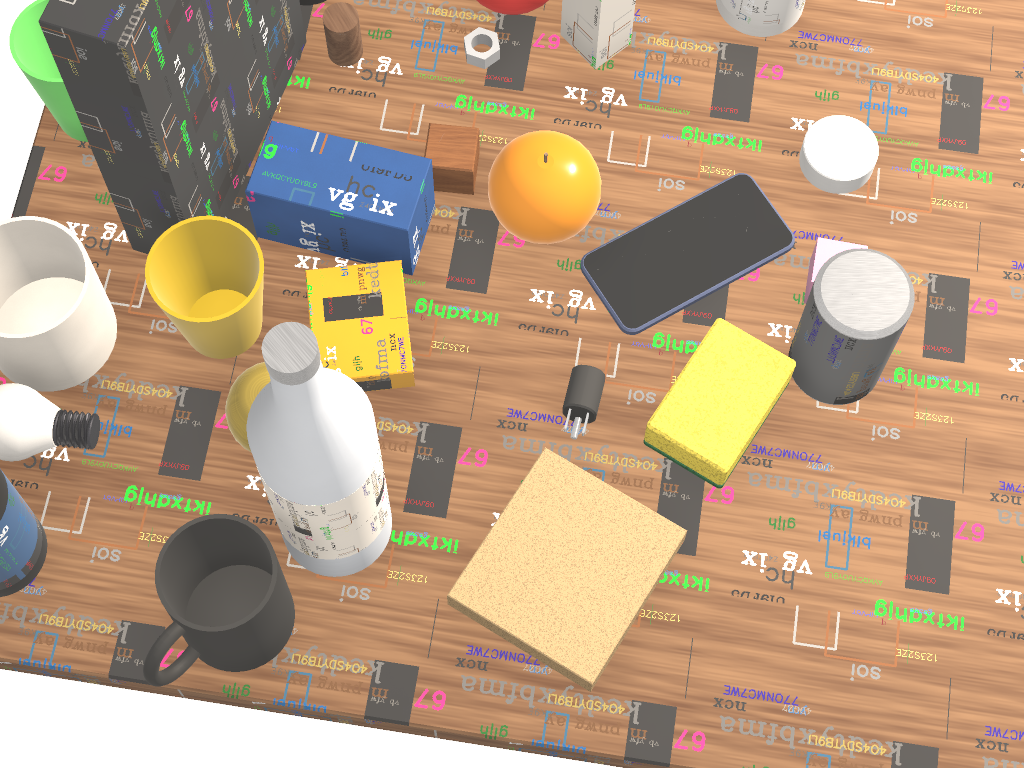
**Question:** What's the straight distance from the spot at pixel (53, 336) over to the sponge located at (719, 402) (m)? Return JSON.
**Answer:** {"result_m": 0.5}

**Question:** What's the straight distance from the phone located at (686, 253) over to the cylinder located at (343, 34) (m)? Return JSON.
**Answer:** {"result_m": 0.3}

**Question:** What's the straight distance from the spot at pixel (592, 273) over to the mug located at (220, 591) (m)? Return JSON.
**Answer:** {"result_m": 0.3}

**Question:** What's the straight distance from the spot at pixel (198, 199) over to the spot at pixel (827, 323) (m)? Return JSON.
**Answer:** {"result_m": 0.4}

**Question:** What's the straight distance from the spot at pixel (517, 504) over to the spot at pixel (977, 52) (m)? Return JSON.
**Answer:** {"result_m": 0.5}

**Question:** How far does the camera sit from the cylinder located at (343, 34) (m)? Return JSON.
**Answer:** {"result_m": 1.3}

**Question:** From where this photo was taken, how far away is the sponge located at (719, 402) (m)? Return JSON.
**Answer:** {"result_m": 1.2}

